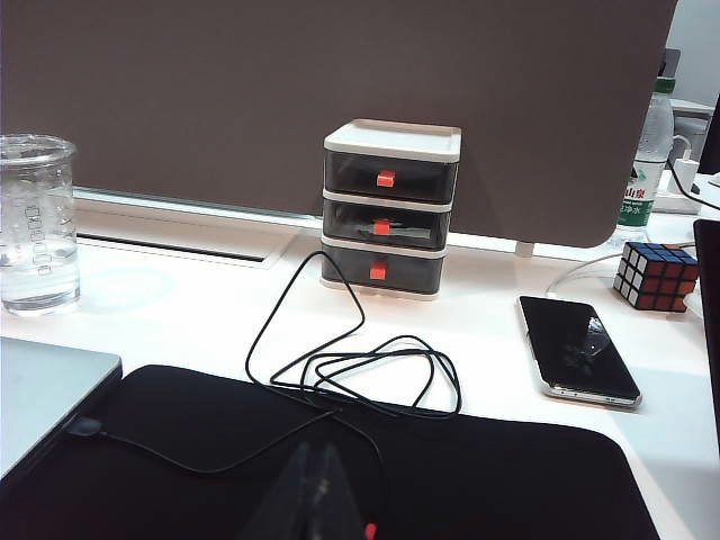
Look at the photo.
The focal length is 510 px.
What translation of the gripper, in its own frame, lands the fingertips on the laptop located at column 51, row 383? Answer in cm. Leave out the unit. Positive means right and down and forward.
(-20.8, 16.6, 18.9)
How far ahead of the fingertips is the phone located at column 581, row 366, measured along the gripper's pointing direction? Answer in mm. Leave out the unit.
263
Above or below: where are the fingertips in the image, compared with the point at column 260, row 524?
above
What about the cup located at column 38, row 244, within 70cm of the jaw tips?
yes
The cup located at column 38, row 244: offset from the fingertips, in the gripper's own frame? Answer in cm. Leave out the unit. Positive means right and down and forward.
(-27.8, 13.0, 31.7)
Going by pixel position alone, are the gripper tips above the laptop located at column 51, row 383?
no
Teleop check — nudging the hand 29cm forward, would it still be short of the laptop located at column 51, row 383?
no
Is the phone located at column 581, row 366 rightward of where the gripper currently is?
yes
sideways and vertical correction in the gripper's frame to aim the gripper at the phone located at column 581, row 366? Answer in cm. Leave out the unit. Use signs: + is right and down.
(18.2, 21.0)
